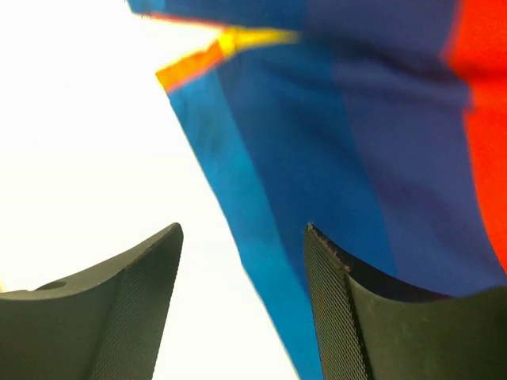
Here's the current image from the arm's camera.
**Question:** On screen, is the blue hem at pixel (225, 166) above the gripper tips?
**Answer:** Yes.

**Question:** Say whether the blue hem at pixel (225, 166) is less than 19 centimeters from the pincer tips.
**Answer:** Yes.

